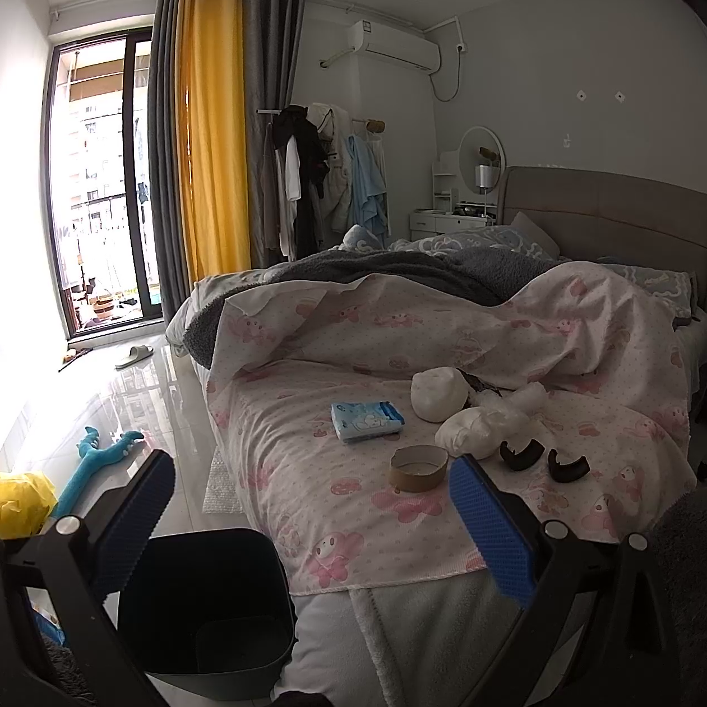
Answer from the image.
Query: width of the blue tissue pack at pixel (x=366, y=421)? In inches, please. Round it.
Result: Approximately 3 inches.
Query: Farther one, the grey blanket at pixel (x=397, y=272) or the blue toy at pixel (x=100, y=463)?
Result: The blue toy is further.
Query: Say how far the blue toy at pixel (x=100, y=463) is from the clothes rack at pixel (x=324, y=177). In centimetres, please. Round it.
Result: They're about 193 centimetres apart.
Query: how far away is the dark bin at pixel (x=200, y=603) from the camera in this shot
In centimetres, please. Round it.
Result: Depth: 48 centimetres.
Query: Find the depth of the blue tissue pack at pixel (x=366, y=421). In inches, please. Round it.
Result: Roughly 14 inches from the viewpoint.
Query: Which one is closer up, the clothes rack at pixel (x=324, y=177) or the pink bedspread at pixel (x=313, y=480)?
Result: It looks like the pink bedspread is nearer.
